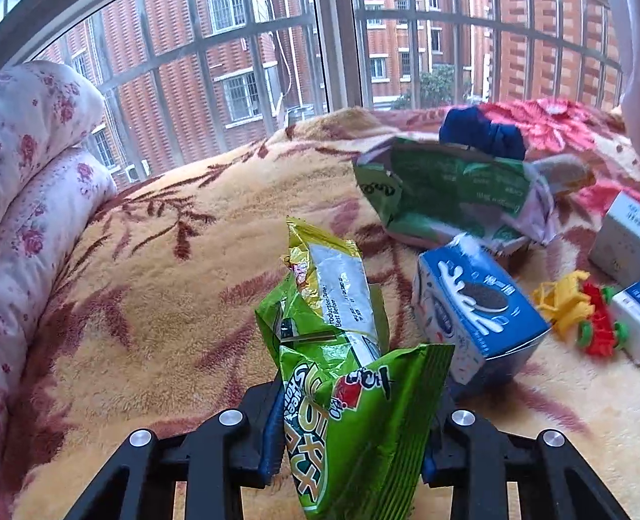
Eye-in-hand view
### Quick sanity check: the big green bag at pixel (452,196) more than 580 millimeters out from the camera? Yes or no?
no

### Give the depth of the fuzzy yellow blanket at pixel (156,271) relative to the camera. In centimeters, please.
25.0 centimeters

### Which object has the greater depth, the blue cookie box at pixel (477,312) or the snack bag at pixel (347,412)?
the blue cookie box

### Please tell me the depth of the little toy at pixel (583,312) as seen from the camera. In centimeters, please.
14.5 centimeters

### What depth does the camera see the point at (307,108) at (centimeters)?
57.3 centimeters

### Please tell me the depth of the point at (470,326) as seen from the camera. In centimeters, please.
12.6 centimeters

